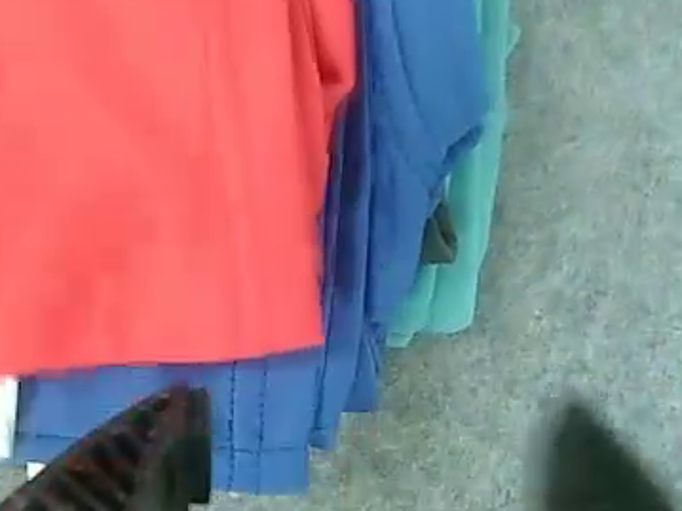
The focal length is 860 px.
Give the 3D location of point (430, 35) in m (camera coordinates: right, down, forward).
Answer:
(0.019, -0.047, 0.191)

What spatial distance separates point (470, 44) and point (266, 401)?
0.09 m

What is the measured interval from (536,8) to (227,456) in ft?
0.52

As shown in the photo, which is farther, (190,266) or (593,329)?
(593,329)

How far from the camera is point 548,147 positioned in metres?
0.27

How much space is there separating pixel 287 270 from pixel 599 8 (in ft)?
0.46

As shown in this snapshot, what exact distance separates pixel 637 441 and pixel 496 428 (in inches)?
1.86

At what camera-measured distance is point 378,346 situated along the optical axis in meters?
0.21

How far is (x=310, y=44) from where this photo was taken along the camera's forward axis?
181mm

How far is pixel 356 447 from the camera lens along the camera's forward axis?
0.26 meters

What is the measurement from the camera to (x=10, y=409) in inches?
7.09

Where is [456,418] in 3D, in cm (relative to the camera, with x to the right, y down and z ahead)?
(3.5, 5.0, 26.5)

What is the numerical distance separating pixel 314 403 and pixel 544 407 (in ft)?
0.34

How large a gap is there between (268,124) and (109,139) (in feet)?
0.11

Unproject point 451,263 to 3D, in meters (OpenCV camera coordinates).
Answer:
(0.028, 0.002, 0.222)

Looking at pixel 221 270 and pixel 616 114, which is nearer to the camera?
pixel 221 270

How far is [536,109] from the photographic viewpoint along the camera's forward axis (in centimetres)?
26.3

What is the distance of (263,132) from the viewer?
17.8 centimetres

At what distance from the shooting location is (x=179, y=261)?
18.1cm

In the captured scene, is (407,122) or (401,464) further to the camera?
(401,464)

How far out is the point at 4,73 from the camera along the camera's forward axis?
17.5 cm
